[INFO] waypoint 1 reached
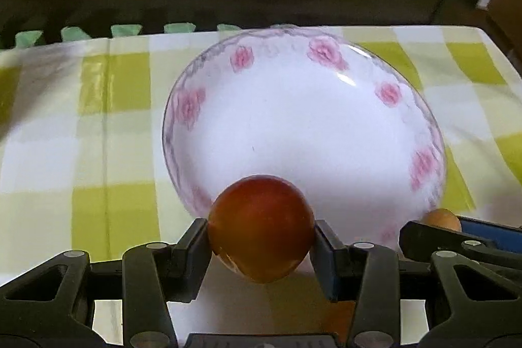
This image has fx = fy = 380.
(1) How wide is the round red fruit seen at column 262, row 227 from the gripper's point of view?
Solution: roughly 40 millimetres
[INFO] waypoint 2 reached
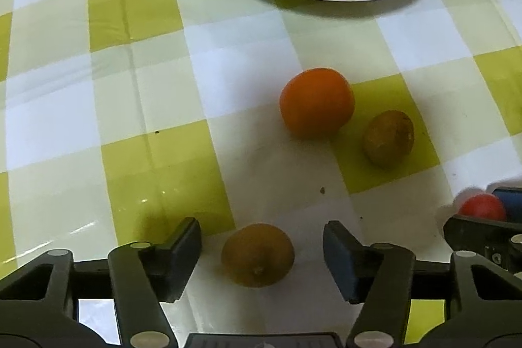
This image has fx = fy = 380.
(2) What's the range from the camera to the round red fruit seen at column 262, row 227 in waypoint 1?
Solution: roughly 133 millimetres
